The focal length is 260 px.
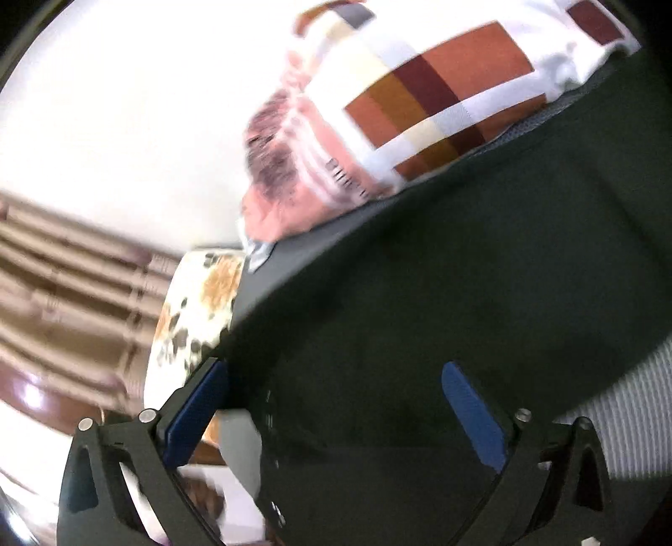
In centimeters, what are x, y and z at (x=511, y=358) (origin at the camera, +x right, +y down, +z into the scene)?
(11.6, 4.9, 13.7)

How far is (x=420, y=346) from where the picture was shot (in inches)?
7.68

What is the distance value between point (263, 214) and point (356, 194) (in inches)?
7.49

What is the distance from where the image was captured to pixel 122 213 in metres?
0.599

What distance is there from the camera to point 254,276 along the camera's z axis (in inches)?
21.96

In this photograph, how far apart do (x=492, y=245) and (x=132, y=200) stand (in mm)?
821

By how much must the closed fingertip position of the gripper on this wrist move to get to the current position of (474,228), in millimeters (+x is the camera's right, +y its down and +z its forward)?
(110, -81, 53)

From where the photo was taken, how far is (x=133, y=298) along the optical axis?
31.60 inches

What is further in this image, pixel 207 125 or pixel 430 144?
pixel 207 125

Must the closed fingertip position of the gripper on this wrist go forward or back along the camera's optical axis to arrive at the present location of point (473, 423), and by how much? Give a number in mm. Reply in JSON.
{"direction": "back", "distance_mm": 54}

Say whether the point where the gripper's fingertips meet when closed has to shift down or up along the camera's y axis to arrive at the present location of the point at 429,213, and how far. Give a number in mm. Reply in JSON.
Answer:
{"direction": "up", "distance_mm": 99}

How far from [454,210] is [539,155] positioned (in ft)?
0.314

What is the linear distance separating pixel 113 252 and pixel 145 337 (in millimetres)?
377

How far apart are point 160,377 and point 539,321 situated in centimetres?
87.5

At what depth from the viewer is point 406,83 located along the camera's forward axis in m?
0.139

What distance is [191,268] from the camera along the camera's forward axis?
2.521 feet

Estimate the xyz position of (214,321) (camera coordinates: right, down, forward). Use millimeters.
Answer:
(-336, 105, 663)

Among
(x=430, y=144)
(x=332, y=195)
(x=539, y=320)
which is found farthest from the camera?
(x=332, y=195)

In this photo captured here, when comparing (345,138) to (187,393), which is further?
(345,138)

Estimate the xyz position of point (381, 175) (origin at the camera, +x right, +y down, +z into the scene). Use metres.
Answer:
(0.039, -0.090, 0.200)

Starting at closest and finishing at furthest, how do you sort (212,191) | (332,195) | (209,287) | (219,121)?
(332,195), (219,121), (212,191), (209,287)

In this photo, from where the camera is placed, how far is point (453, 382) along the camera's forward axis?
0.097 metres

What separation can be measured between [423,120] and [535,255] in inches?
4.97

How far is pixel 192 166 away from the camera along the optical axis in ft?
1.494

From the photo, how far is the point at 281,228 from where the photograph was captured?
0.331 metres

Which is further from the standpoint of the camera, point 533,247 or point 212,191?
point 212,191

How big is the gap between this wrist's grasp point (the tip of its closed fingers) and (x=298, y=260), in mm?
293
